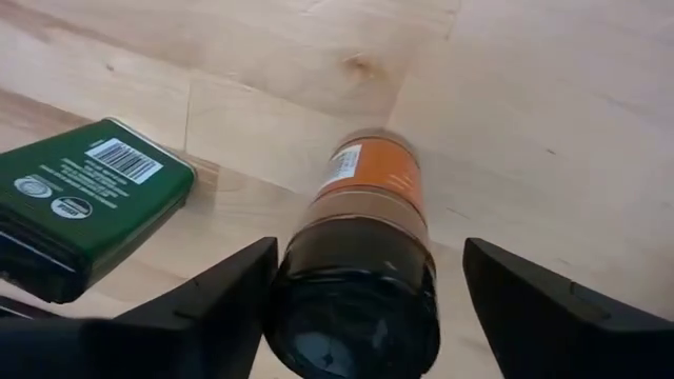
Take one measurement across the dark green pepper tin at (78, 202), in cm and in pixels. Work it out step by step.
True size ≈ 6.4 cm
Edges: (25, 145), (128, 255)
Apparent size = √((128 - 25)² + (255 - 145)²) = 151 px
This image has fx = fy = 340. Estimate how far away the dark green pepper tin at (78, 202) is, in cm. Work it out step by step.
Distance from the camera = focal length · true size / apparent size = 340 · 6.4 / 151 = 14.4 cm
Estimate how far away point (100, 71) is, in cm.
17.4
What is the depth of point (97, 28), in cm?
16.4
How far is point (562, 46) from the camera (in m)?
0.135
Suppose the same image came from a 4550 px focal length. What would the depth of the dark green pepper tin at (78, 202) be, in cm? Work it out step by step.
Distance from the camera = focal length · true size / apparent size = 4550 · 6.4 / 151 = 192.8 cm
